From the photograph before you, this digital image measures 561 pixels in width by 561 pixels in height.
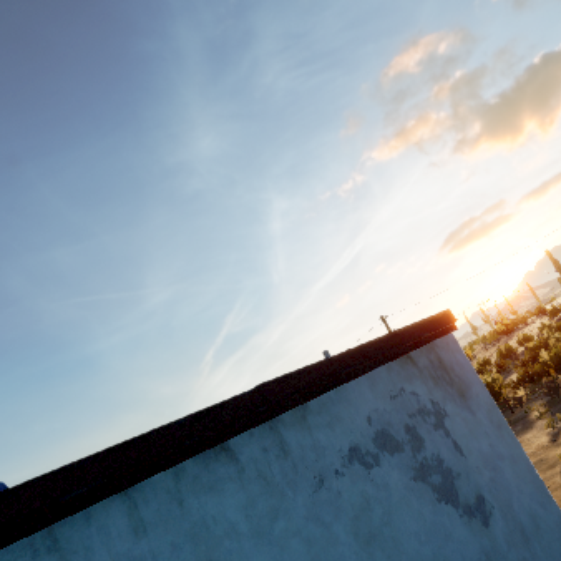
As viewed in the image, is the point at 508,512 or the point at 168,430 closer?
the point at 168,430

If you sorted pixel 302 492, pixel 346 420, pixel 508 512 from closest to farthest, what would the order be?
pixel 302 492 → pixel 346 420 → pixel 508 512

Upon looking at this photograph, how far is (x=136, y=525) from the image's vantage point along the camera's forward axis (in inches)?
127

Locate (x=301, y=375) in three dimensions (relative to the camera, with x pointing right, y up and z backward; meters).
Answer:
(0.19, -0.81, -4.45)

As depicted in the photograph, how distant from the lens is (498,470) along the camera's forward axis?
5444 millimetres

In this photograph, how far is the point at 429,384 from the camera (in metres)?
5.52

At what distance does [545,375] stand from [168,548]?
3356 centimetres

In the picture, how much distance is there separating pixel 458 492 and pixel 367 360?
1474mm

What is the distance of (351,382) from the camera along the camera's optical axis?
16.0 ft

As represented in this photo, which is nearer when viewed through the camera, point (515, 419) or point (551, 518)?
point (551, 518)

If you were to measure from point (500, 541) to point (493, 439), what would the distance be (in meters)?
1.07

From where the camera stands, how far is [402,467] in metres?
4.70

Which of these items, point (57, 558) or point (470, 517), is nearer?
point (57, 558)

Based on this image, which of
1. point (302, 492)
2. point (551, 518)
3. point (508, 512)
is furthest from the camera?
point (551, 518)

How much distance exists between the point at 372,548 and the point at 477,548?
125 cm

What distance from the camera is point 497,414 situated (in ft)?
19.5

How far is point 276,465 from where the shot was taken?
13.1 feet

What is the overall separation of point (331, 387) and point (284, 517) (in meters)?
1.18

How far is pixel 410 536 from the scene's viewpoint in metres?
4.35

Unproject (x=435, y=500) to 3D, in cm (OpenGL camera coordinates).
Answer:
(139, -197, -472)

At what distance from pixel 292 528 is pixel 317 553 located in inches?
10.0

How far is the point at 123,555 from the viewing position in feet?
10.2

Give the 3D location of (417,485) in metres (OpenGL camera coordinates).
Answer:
(1.22, -1.82, -4.69)
